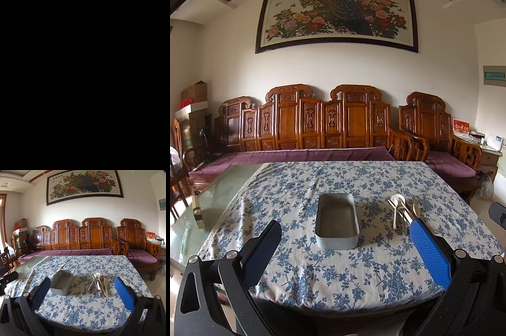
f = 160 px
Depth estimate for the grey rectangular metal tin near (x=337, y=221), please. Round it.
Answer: 51 cm
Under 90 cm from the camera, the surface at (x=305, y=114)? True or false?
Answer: False
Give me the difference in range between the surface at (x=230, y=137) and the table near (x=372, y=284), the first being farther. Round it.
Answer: 127 cm
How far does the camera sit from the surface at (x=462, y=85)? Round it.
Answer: 135 cm
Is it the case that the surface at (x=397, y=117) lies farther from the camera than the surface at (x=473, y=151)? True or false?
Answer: True
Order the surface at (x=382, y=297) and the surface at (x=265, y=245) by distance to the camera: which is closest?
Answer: The surface at (x=265, y=245)
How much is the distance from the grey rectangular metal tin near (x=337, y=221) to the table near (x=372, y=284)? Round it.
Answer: 25 cm
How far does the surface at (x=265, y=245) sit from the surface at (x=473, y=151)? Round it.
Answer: 176 cm
